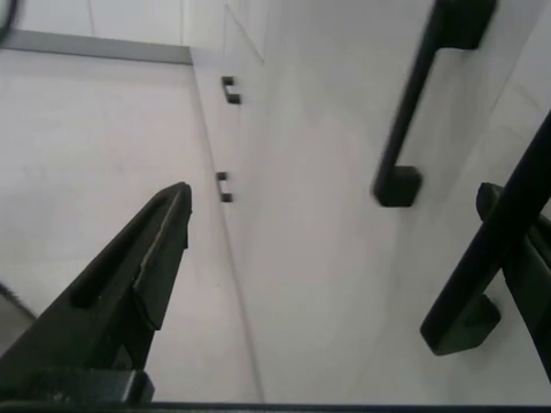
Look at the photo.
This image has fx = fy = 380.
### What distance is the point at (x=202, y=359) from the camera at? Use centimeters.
73.0 centimeters

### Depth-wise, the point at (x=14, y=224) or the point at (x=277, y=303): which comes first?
The point at (x=277, y=303)

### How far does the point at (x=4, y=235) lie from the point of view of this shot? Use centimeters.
93.3 centimeters

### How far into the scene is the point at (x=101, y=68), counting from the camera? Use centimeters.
182.7 centimeters

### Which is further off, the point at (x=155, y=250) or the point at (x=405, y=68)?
The point at (x=405, y=68)

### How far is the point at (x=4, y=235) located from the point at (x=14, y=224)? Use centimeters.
4.2 centimeters

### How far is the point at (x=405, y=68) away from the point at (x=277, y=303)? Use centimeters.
30.5 centimeters

